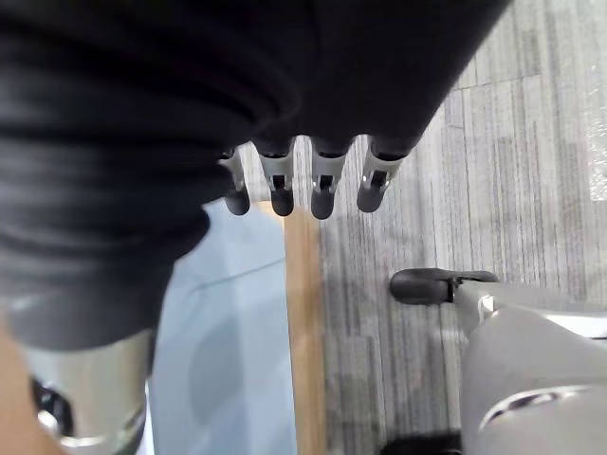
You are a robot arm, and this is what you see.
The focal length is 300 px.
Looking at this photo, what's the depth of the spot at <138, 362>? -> 0.082 meters
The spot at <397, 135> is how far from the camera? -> 0.101 meters
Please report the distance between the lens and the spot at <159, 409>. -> 0.188 meters
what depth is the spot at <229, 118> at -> 0.061 meters
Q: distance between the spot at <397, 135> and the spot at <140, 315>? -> 0.095 meters
